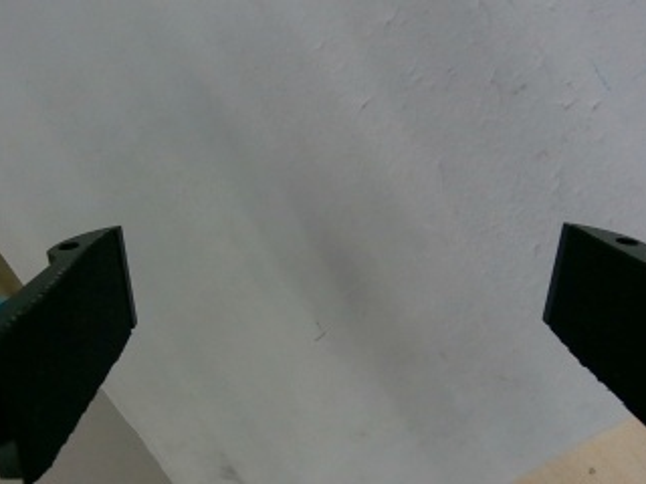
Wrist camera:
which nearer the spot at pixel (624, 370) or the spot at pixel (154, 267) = the spot at pixel (624, 370)
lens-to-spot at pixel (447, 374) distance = 0.19 metres
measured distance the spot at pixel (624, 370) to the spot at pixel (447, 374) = 0.12 metres
